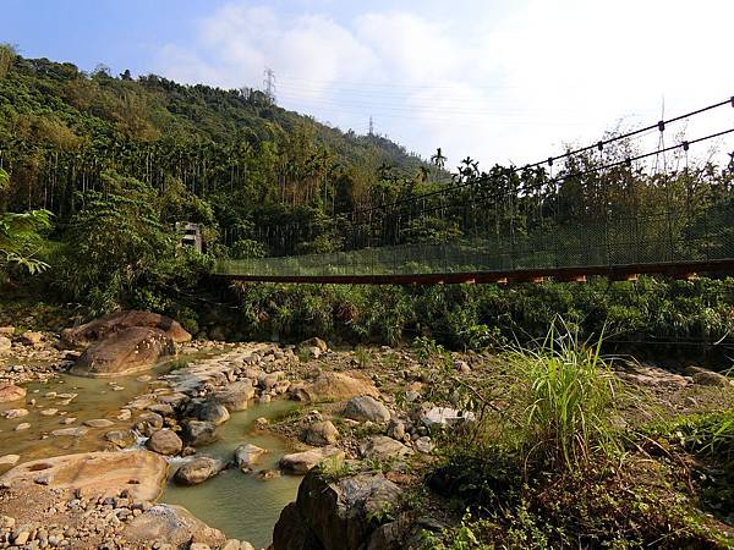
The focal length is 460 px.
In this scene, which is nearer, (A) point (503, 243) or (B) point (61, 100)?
(A) point (503, 243)

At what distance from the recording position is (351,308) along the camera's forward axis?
35.1ft

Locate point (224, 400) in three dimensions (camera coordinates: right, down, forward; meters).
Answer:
(-1.81, 1.59, 5.84)

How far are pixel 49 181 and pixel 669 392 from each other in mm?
21556

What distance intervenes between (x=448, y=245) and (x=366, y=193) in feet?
55.0

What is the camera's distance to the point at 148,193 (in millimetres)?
14336

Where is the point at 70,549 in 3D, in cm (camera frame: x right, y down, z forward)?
(-177, 164, 275)

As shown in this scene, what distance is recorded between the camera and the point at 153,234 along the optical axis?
1214 centimetres

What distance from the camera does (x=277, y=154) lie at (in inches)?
1011

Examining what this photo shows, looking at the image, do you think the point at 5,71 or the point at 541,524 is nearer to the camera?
the point at 541,524

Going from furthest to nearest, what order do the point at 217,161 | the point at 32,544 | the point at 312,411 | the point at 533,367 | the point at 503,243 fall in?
the point at 217,161 > the point at 503,243 > the point at 312,411 > the point at 32,544 > the point at 533,367

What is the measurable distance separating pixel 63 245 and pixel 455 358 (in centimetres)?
1085

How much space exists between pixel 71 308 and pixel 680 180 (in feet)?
43.3

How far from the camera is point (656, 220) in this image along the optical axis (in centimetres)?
463

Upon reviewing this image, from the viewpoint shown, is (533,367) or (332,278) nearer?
(533,367)

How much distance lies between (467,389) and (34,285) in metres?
14.3

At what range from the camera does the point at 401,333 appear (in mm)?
10031

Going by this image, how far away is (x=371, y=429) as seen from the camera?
476cm

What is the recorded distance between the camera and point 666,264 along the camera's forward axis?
14.1 feet

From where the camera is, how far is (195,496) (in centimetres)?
362

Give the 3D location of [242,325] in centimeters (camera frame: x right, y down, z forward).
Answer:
(-314, 128, 1166)

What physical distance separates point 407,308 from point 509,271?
484 cm

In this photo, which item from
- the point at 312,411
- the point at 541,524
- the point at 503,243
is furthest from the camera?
the point at 503,243
